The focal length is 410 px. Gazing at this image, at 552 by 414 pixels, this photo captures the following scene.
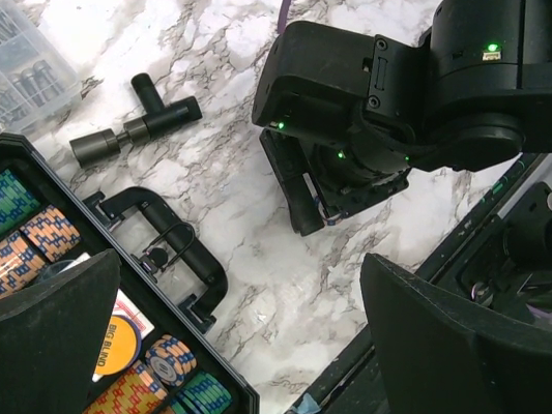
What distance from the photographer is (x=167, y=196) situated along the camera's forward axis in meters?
0.40

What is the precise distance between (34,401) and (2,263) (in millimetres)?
270

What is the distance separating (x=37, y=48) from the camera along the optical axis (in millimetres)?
353

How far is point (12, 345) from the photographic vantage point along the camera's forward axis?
0.08 meters

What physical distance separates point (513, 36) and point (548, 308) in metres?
0.47

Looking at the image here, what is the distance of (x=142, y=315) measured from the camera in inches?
13.74

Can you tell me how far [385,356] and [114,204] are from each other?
293 mm

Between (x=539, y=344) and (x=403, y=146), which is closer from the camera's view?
(x=539, y=344)

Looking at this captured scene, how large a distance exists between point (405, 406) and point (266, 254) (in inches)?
12.79

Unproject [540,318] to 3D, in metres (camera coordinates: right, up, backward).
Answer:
(0.331, -0.140, -0.518)

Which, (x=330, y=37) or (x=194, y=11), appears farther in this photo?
(x=194, y=11)

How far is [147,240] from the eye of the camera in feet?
1.27

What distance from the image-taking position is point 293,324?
42.1 cm

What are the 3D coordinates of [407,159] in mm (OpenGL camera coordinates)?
(77, 28, -242)

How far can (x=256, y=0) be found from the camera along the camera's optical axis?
476mm

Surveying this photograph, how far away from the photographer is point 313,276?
1.434 feet

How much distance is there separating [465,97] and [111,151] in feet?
1.00

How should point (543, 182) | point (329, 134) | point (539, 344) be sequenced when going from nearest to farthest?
point (539, 344) < point (329, 134) < point (543, 182)

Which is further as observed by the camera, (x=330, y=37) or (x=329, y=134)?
(x=329, y=134)

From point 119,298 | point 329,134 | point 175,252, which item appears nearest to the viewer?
point 329,134

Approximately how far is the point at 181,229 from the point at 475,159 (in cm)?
26.2

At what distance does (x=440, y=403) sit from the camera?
0.274ft

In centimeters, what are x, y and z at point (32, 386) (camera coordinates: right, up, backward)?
(-5.5, -4.1, -8.7)
